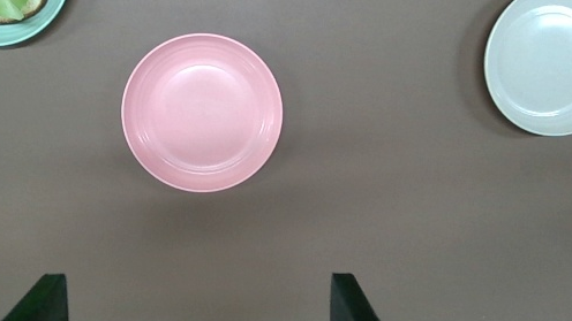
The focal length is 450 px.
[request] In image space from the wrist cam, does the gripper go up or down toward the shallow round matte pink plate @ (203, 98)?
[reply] up
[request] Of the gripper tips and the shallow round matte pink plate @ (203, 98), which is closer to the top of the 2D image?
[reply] the shallow round matte pink plate @ (203, 98)
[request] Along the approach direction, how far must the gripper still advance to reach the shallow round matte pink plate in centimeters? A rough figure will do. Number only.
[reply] 41
